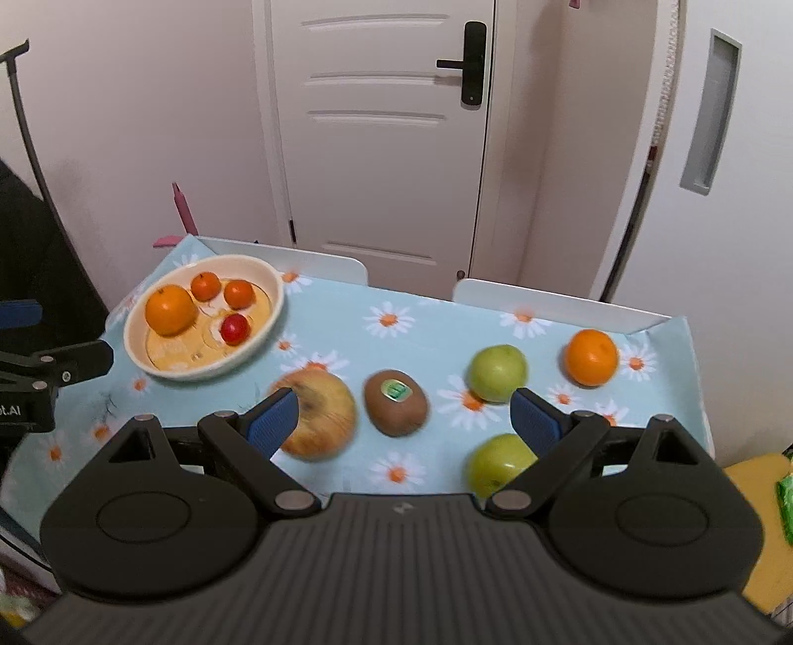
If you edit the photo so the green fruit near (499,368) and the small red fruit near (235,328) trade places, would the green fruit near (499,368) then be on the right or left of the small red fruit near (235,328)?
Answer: left
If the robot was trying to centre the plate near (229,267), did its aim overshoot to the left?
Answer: no
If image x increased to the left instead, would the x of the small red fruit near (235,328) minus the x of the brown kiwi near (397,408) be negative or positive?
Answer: positive
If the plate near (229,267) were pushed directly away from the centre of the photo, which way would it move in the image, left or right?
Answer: left
